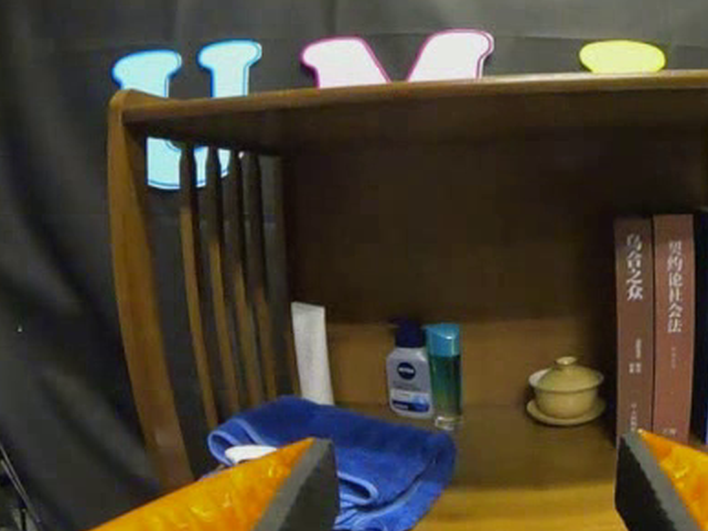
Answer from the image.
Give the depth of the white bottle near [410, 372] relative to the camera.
69 centimetres
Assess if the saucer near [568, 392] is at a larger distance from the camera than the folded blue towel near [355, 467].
yep
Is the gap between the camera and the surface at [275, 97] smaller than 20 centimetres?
nope
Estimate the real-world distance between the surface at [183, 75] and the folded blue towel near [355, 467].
99 centimetres
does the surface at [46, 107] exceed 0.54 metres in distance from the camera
yep
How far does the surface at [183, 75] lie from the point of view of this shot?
115 centimetres
